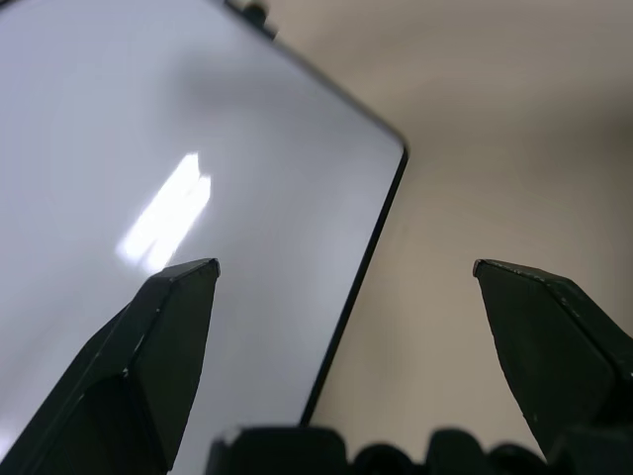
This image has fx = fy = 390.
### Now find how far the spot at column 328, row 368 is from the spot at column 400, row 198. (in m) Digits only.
0.111

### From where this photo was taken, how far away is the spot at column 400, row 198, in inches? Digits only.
9.3

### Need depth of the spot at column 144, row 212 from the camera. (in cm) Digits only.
16.0

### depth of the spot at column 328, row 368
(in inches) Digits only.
7.1

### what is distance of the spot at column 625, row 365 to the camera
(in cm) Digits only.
5.9

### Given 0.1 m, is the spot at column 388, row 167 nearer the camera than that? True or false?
False.

